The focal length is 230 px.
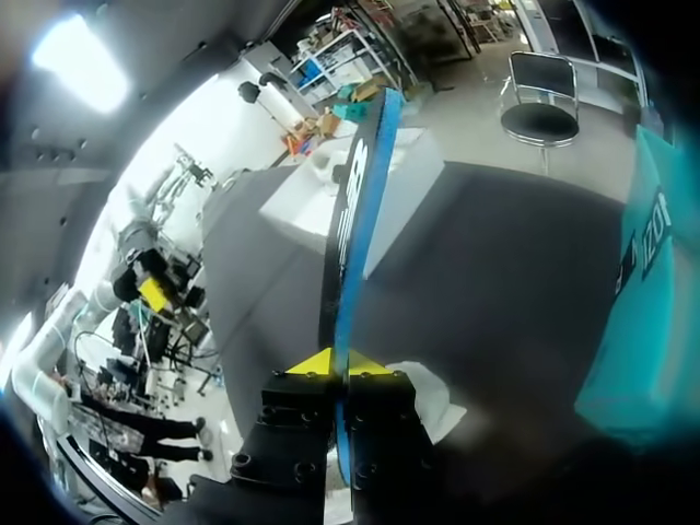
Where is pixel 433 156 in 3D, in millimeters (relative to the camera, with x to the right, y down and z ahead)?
(171, -205, 379)

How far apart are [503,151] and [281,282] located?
1.81 meters

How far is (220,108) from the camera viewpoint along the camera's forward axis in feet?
10.38

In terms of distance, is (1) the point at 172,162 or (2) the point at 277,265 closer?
(2) the point at 277,265

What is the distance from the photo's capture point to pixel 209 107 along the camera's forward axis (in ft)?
9.95

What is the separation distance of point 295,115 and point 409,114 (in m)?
2.73

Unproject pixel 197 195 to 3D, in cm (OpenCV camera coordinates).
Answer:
(-255.6, -123.2, 334.5)

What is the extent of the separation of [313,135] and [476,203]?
4.53m

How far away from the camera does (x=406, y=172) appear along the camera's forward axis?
1.141ft

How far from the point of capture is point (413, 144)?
33.5 cm

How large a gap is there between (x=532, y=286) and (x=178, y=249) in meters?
4.00

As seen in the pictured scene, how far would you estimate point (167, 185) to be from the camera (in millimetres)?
1621

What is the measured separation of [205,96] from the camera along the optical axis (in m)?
2.87

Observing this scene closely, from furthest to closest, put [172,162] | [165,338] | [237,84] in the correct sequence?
1. [237,84]
2. [165,338]
3. [172,162]

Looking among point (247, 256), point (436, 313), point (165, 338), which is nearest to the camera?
point (436, 313)

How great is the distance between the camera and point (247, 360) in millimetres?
447

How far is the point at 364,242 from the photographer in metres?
0.08

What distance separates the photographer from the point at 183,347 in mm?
2437

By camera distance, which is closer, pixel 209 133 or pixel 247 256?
pixel 247 256

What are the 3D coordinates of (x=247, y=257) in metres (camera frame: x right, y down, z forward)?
(-0.321, -0.026, 0.733)

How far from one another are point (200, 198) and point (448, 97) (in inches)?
164.98

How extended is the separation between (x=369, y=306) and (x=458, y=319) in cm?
13.9

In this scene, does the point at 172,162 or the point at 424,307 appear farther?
the point at 172,162
